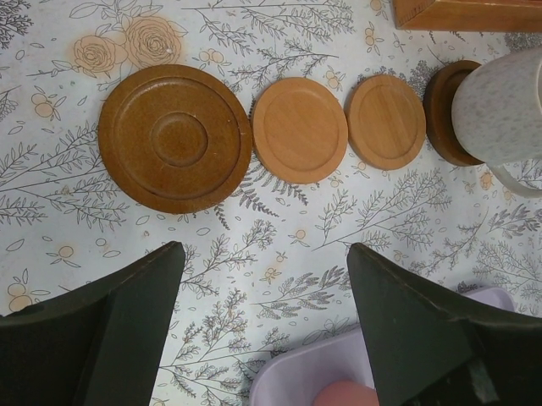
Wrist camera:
Does the surface at 361,227 lie beyond 6 inches of the camera?
=> yes
Give the 3D distance separating the surface at 128,67 and the surface at 354,266. (in inches) Roughly is fine. Leave out the unit.
=> 8
Estimate the distance between the camera and the surface at 128,67. (in inches) Roughly is fine. Leave out the unit.
=> 9
Estimate depth: the surface at 359,74. (in inches) Roughly is fine. Leave out the unit.
=> 12
How far is the surface at 317,131 from the surface at 359,74 in inches? Roughly is fine. Leave out the unit.
=> 3
At what distance from the camera does the surface at 187,238 appear in inches? Roughly is fine. Leave out the unit.
=> 10
Could you figure out which of the surface at 329,41 and the surface at 354,266 is farther away?
=> surface at 329,41
From the camera's point of view, is the surface at 317,131 more than 5 inches away?
=> yes
